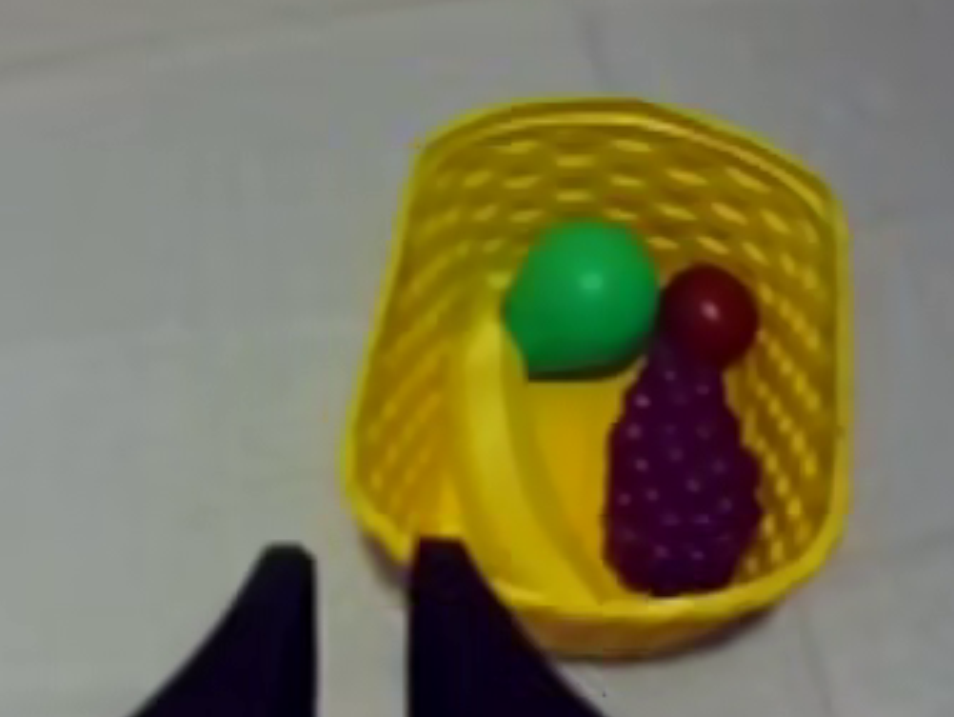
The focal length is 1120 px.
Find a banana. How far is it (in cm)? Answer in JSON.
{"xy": [506, 455], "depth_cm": 44.8}
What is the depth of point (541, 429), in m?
0.48
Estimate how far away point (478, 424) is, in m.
0.45
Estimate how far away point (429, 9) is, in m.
0.62
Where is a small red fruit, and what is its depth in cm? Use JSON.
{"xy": [706, 318], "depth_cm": 46.8}
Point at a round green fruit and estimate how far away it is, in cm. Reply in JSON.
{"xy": [584, 298], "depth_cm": 46.6}
